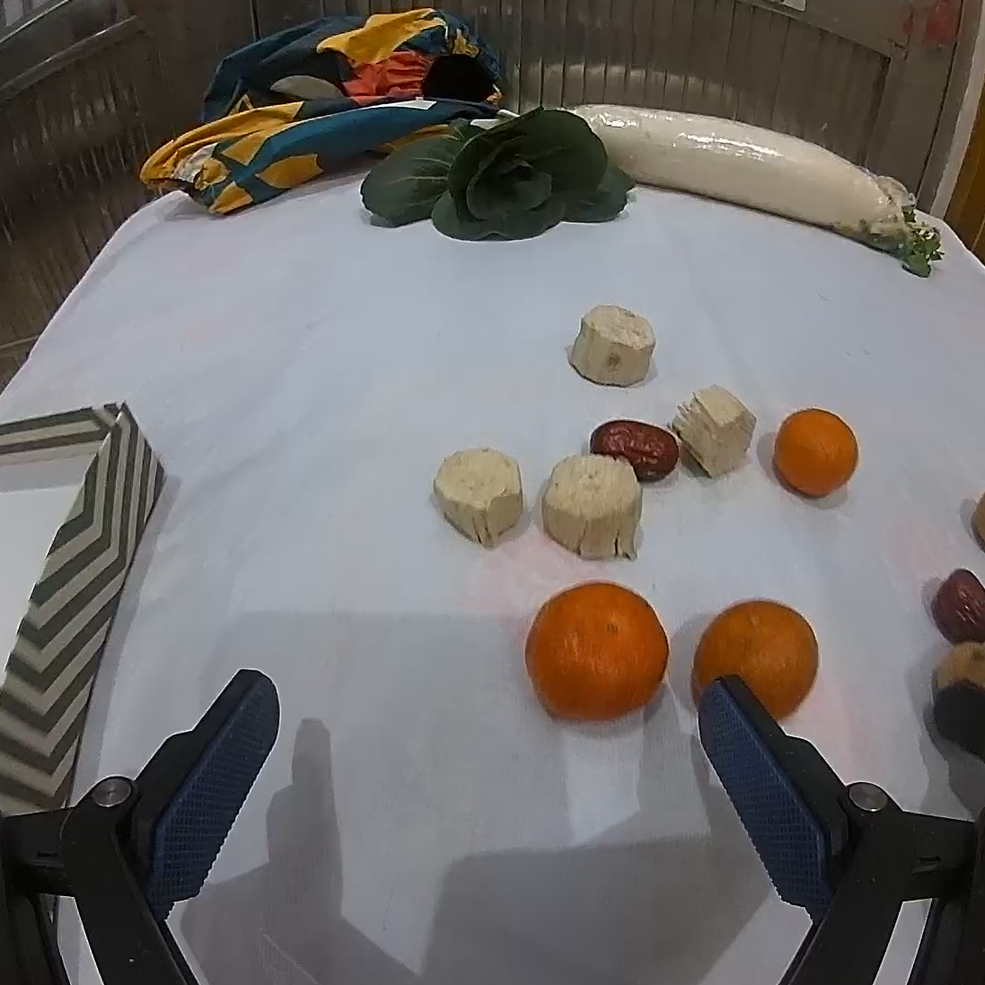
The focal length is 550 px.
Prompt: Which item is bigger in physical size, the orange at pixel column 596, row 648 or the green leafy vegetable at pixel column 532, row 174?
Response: The green leafy vegetable

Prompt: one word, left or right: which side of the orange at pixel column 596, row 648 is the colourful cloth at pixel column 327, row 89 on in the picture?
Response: Left

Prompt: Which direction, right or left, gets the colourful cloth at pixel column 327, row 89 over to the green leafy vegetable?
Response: Right

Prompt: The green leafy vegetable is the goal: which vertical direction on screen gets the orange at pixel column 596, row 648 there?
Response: Up

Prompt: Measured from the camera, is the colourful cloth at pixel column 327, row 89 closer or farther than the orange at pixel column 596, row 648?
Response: Farther

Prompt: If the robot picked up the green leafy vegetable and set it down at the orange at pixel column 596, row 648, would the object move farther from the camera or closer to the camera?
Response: Closer

